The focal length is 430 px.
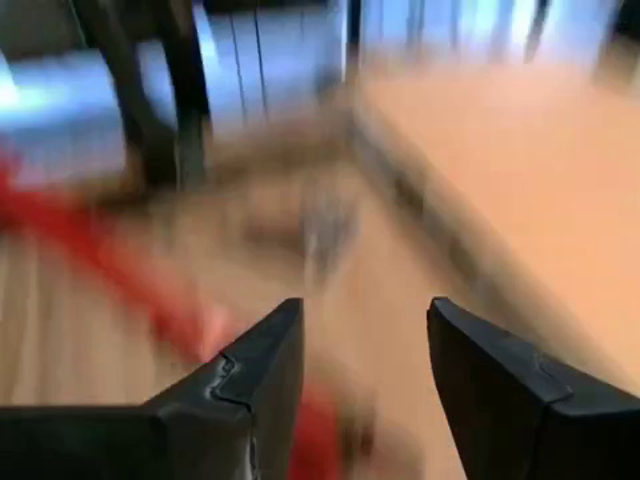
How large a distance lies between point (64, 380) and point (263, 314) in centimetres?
26.5

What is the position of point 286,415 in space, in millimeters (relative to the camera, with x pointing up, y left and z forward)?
(-33, 6, 81)

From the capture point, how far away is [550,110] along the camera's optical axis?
104.7cm

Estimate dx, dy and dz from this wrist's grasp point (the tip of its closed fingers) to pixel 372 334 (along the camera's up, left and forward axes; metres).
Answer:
(-0.112, -0.061, 0.492)

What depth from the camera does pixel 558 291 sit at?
0.639 m

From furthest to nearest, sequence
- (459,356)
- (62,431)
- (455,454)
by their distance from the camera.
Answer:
(455,454) > (459,356) > (62,431)

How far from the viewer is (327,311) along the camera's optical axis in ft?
2.063

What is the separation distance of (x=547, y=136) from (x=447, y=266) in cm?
49.0

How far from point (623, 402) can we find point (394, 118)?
3.294ft

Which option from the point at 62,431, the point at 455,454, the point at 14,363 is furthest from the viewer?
the point at 14,363

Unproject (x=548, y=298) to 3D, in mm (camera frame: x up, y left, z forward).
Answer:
(-86, -339, 631)

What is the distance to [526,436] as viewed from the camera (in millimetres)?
62

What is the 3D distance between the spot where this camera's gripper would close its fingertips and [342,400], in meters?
0.460

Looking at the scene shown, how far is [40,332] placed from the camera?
0.603 metres

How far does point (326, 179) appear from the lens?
0.849 m

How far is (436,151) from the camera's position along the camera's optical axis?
906 mm

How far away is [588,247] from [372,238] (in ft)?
1.177

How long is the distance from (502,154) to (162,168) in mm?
689

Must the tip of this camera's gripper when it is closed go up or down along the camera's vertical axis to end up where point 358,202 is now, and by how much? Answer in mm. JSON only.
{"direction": "up", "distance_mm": 89}

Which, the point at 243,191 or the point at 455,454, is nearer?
the point at 455,454

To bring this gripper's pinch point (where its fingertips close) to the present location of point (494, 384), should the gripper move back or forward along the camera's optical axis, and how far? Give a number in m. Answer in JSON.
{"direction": "back", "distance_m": 0.037}

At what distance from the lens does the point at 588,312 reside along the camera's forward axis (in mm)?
612

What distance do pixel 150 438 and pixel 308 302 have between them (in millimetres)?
610

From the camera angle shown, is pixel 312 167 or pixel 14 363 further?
pixel 312 167

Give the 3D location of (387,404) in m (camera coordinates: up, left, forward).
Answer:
(-0.203, -0.083, 0.529)

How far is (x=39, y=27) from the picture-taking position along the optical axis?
969 millimetres

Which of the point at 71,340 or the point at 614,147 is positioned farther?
the point at 614,147
